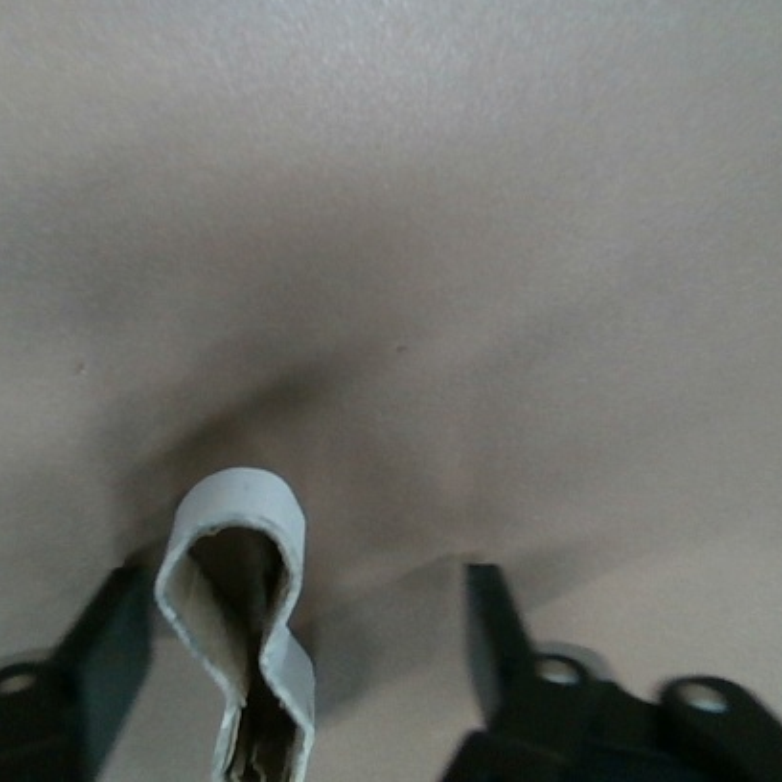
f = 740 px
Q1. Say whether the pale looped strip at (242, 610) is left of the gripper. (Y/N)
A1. Y

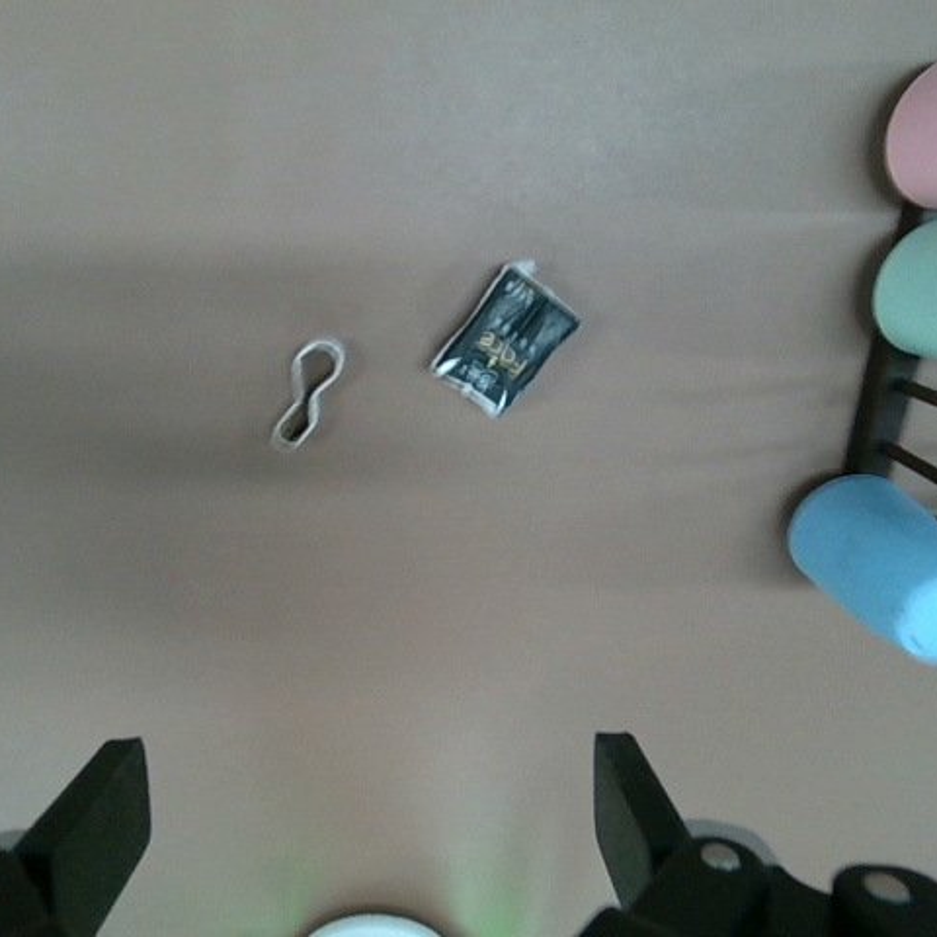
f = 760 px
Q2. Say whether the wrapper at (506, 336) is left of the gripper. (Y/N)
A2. N

